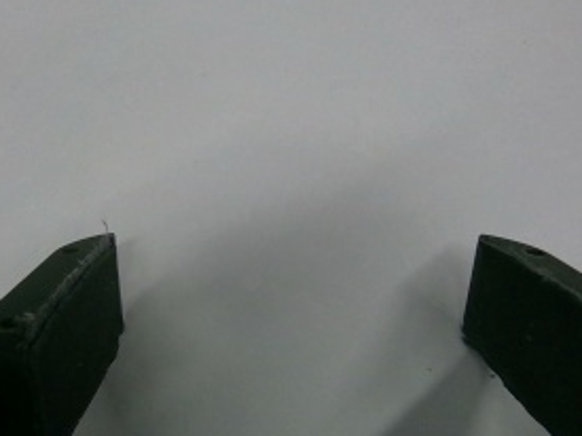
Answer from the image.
### Checking: how far is the point at [326, 422] from my camera right now (centimeters)? Just the number.
10.0

### Please identify which of the point at [379, 403] and the point at [51, 58] is nearest the camera.
point at [379, 403]

### Depth ordering question: the point at [513, 7] in front of the point at [157, 312] relative to the camera? Return a boolean.
False

### Looking at this photo, what's the depth of the point at [449, 117] (centimeters)? Just the number.
14.4

